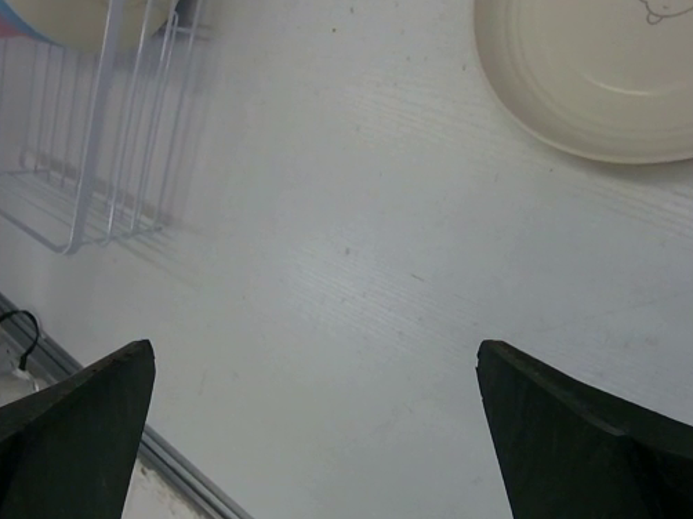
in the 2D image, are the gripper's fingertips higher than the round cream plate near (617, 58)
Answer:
No.
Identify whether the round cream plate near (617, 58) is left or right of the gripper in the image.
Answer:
Pretty sure it's right.
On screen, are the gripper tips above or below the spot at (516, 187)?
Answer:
The gripper tips appear below the spot at (516, 187) in the shot.
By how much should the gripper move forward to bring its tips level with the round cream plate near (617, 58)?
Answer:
The round cream plate near (617, 58): 19.2 cm.
